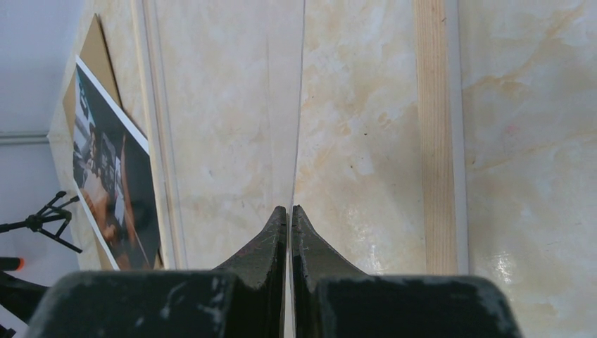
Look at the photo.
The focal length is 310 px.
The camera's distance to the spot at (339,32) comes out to 0.194m.
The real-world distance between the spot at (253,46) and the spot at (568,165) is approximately 0.219m.
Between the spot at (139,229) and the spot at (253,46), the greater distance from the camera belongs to the spot at (139,229).
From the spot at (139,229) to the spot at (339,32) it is 0.415m.
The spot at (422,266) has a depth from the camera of 0.177m.
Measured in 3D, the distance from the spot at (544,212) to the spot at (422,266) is 0.068m.
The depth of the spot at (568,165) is 0.128m.
